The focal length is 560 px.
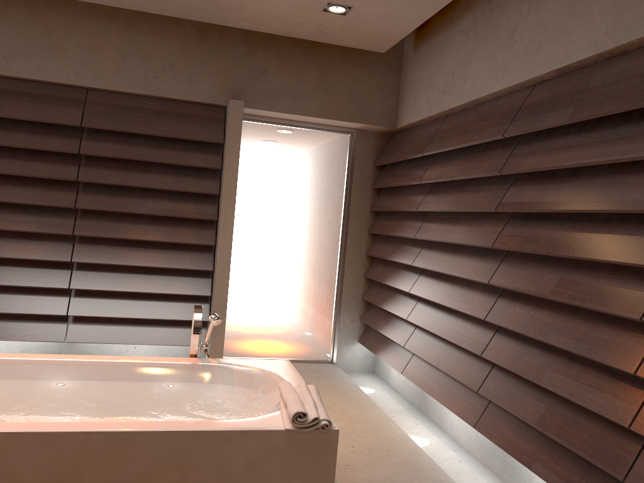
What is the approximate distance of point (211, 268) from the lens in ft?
13.6

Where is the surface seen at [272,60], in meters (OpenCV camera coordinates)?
(-0.38, -1.37, 4.24)

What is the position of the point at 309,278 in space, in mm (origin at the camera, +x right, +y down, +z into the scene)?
(-103, 310, 4696)

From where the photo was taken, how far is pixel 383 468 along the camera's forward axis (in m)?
2.77

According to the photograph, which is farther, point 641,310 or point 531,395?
point 531,395

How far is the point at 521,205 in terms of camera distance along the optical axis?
266 cm

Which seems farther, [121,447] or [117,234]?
[117,234]

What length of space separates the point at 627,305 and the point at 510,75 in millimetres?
1467

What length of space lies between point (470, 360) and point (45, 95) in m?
3.32

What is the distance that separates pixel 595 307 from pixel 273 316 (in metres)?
2.92

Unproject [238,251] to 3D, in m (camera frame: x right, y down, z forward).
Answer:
(-0.68, 0.08, 4.53)

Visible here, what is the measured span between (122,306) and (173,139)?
4.18 ft

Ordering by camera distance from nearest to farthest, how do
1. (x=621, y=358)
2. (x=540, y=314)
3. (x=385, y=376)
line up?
(x=621, y=358) → (x=540, y=314) → (x=385, y=376)

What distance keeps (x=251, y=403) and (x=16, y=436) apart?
3.01ft

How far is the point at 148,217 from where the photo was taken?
4.08 meters

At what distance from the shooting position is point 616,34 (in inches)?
88.2

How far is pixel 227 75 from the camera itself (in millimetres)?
4161

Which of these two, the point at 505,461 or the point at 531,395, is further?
the point at 505,461

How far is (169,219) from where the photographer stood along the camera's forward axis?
4.12 m

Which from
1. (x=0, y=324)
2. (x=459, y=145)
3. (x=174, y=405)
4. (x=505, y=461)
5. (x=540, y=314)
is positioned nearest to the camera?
(x=174, y=405)

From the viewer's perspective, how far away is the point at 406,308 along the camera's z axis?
3927mm

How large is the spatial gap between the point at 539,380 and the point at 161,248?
109 inches

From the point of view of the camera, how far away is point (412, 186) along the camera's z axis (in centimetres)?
416
